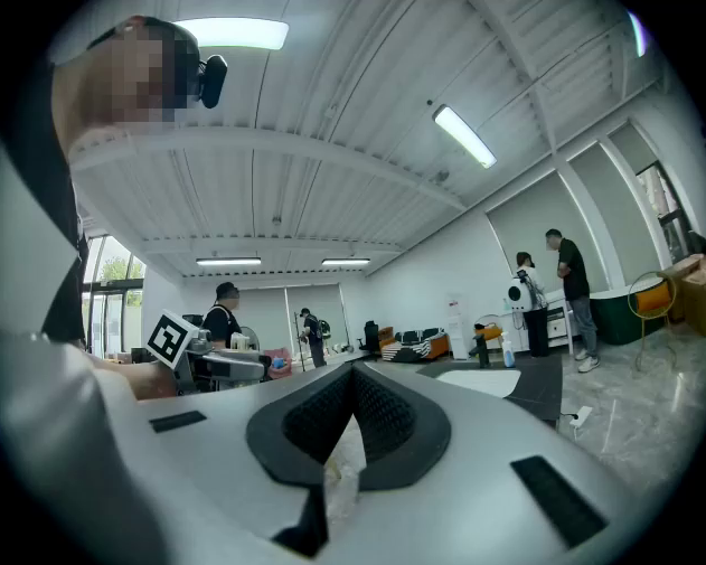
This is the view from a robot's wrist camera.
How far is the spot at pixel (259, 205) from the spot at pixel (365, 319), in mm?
I get 4571 mm.

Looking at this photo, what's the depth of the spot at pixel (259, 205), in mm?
About 2118 mm.

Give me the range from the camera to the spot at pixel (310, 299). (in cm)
510.6 cm, roughly.

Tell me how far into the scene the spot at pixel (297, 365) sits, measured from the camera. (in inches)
Maybe 159.1 in.

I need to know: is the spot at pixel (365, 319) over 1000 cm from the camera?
No.

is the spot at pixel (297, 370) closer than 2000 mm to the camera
No.

